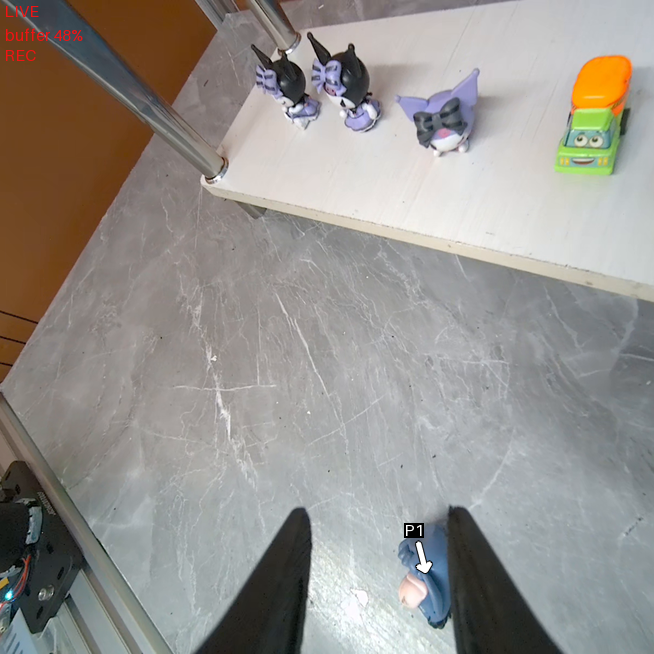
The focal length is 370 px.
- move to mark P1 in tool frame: 1.0 in right, 5.1 in down, 2.6 in forward
